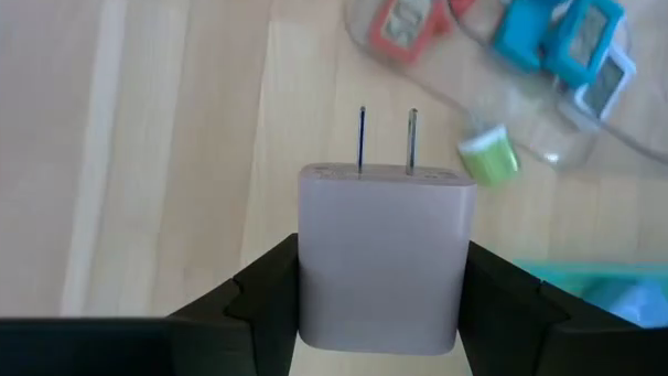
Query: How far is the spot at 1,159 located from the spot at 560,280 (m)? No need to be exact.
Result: 0.38 metres
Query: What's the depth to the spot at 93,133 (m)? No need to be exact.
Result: 0.20 metres
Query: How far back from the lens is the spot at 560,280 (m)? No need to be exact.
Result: 0.28 metres
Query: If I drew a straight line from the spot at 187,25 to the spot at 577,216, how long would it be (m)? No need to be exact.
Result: 0.32 metres
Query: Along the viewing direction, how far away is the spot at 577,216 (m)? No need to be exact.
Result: 0.29 metres
